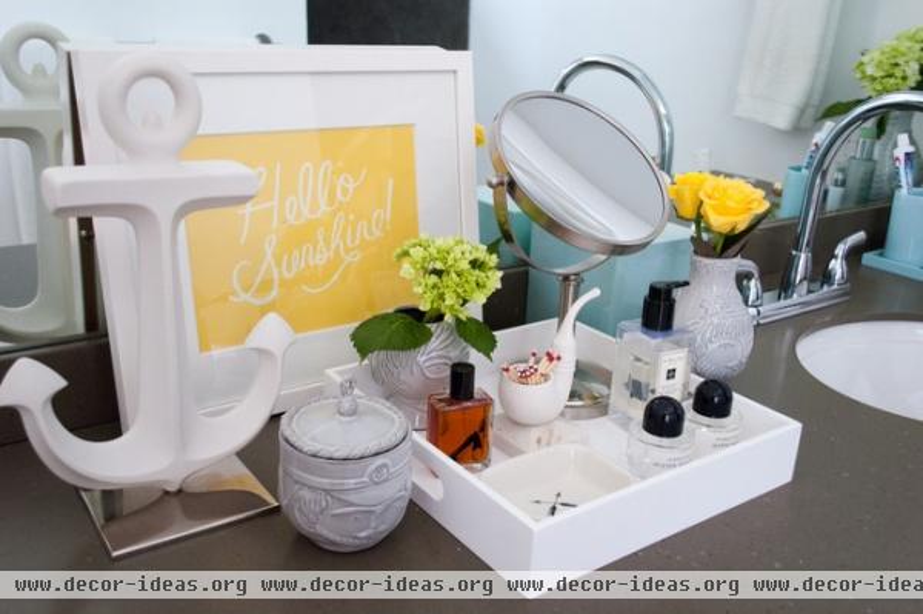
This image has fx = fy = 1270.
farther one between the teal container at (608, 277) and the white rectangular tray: The teal container.
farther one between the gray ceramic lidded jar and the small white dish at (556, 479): The small white dish.
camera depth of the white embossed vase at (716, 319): 1.318 metres.
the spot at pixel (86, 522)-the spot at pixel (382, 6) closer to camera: The spot at pixel (86, 522).
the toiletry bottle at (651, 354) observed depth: 1.225 metres.
